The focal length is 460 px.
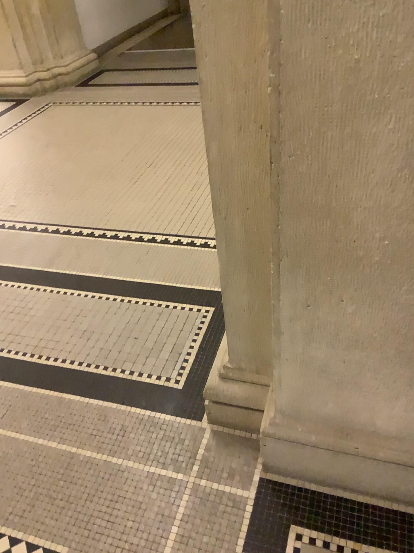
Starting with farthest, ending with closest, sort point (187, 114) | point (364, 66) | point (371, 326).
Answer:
1. point (187, 114)
2. point (371, 326)
3. point (364, 66)

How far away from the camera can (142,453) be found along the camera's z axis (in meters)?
1.59

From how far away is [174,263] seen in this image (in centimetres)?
244

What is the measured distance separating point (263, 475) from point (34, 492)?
76cm

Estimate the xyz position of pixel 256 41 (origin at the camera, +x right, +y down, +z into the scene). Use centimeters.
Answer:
(10, -45, 91)

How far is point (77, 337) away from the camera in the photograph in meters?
2.08

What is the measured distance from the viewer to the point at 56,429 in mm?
1706

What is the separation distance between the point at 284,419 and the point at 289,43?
1.00 meters

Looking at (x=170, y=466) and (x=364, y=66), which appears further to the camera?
(x=170, y=466)

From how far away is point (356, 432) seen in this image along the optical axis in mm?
1269

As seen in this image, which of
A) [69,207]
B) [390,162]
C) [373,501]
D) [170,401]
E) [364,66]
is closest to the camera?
[364,66]

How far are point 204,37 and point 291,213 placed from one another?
396 millimetres

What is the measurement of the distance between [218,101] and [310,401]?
2.69ft

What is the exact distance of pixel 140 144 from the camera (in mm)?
3812

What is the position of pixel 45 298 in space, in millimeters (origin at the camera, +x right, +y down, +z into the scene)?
(-819, 140, 2334)

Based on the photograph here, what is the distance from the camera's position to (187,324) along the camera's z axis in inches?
81.5

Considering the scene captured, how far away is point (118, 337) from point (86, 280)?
493mm

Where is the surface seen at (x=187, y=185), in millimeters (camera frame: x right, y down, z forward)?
(-126, -579, 3135)

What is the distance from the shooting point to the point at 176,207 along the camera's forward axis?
291 cm

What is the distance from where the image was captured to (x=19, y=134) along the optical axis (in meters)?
4.44

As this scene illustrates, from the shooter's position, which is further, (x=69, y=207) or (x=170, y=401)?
(x=69, y=207)

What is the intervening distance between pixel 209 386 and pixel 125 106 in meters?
3.92

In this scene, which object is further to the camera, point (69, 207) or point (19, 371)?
point (69, 207)
